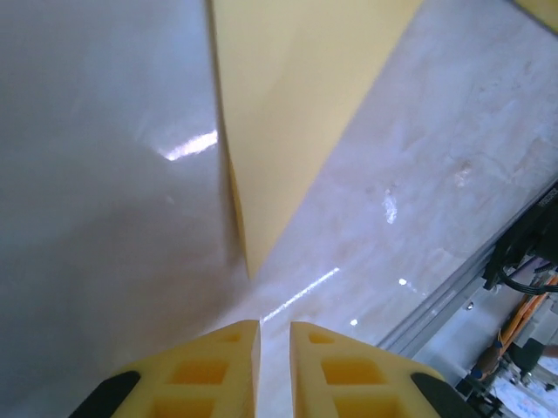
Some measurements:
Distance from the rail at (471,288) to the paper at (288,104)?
~316 mm
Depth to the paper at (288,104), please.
~78 mm
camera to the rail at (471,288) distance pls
~318 mm
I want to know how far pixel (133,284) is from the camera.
~73 mm
